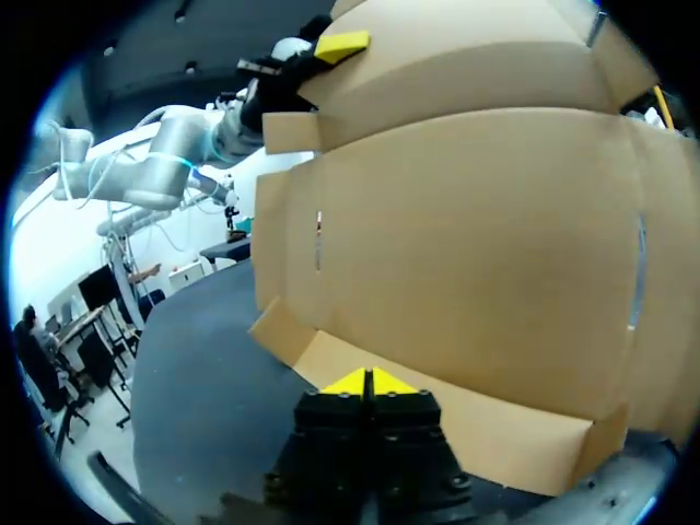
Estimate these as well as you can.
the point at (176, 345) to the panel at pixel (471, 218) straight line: 12.9 inches
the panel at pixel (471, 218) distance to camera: 3.4 inches
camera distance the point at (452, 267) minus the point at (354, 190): -1.3 inches
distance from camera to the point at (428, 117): 3.7 inches
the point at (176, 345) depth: 8.2 inches
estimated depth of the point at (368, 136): 4.9 inches
